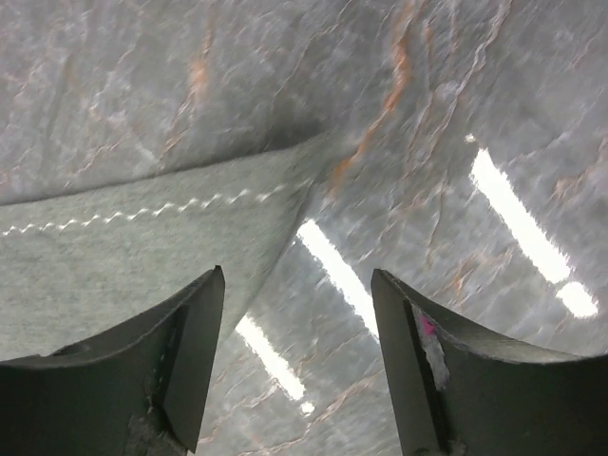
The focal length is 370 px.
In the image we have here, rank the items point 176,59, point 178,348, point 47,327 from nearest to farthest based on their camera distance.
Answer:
point 178,348 < point 176,59 < point 47,327

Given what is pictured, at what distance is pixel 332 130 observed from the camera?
0.20 meters

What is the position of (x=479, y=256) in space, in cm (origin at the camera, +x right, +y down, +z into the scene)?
(9.2, 1.4, 19.3)

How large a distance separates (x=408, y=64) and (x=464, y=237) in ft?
0.30

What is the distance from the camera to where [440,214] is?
19.3 cm

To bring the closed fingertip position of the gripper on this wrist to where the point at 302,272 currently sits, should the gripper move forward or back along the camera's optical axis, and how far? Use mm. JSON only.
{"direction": "forward", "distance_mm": 79}

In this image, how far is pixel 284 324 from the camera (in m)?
0.24

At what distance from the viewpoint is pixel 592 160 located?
16.6 centimetres

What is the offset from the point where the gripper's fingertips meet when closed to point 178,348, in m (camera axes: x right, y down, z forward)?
(-0.030, 0.010, -0.055)

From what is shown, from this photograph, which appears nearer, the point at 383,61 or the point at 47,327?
the point at 383,61

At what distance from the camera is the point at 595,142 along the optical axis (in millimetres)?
164

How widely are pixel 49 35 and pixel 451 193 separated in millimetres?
268

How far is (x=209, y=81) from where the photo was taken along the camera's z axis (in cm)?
21.2

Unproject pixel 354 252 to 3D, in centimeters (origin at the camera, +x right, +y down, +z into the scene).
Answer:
(3.0, 1.3, 21.4)

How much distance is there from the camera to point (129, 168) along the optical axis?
0.811 feet

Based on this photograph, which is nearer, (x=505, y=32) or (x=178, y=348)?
(x=178, y=348)

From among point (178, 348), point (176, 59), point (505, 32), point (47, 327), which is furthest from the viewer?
point (47, 327)

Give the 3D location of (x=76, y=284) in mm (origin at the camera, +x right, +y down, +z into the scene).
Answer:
(-181, 44, 294)

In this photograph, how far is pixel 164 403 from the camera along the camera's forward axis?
0.281 feet

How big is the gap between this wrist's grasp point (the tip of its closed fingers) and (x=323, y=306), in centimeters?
8.6

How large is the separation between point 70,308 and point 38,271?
0.04 m

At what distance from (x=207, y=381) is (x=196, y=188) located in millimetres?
139

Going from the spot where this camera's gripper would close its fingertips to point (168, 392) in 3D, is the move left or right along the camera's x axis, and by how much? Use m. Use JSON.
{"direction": "left", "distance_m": 0.030}

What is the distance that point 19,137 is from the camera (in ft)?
0.89

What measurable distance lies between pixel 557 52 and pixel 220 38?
0.16 metres

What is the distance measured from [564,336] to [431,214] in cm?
9.3

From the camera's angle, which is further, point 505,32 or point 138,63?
point 138,63
